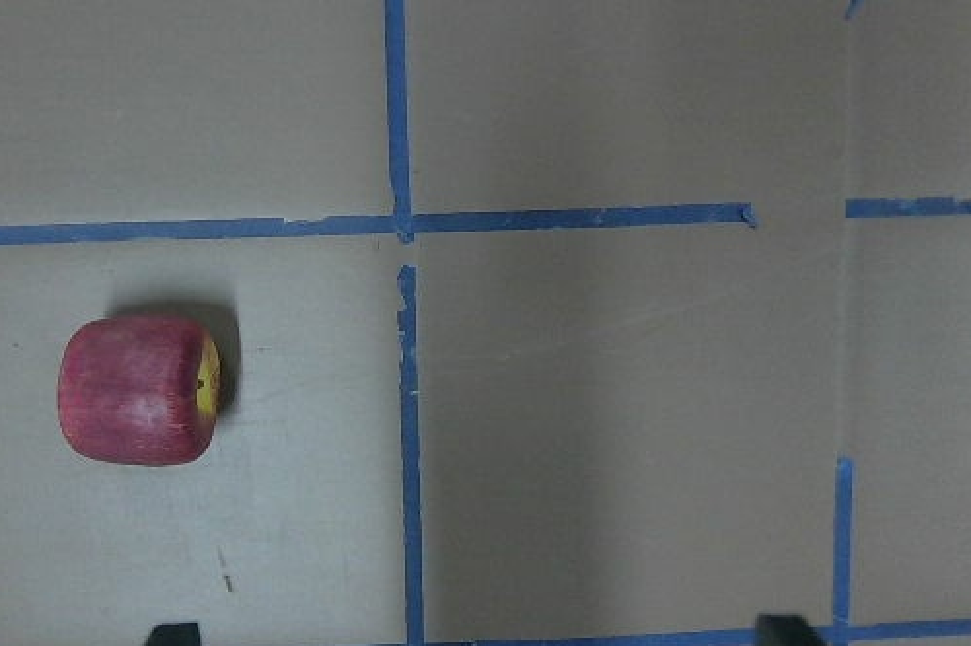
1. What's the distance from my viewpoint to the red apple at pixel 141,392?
42.7 cm
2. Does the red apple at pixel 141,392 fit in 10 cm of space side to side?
yep
